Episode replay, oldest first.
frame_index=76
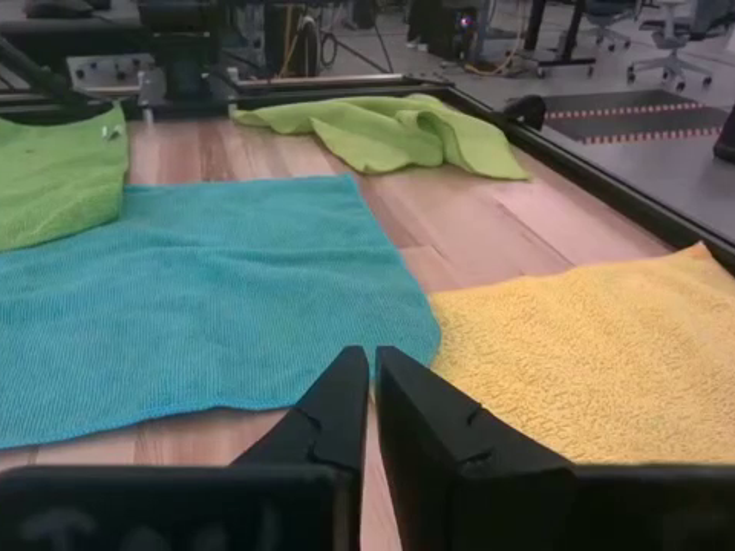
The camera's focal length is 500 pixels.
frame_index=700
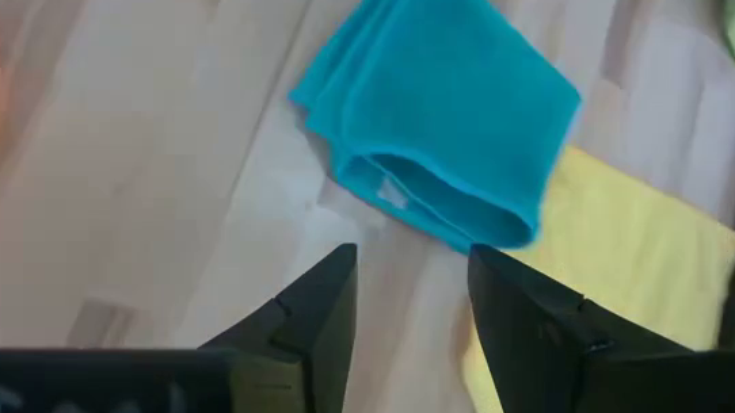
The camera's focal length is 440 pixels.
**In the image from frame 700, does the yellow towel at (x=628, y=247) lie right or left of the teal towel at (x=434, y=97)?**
right

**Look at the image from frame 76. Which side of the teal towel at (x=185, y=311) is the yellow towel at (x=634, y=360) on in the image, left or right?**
right

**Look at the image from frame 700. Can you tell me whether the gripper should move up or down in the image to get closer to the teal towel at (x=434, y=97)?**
up

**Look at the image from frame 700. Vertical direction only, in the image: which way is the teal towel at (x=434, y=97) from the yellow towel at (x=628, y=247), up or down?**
up

